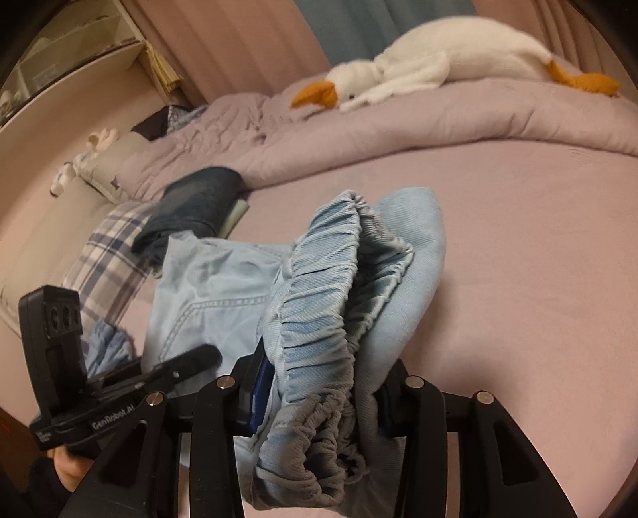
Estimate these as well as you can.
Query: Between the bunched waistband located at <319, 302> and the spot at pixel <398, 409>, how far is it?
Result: 4.4 centimetres.
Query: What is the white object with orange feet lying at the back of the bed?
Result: A plush duck or goose
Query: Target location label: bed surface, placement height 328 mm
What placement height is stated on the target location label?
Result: The stated placement height is 328 mm.
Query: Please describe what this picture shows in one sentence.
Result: A black gripper holds a light-blue denim garment above a pink bed, with other folded clothing, pillows and a white plush bird in the background.
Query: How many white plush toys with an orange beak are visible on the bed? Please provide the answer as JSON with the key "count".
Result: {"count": 1}
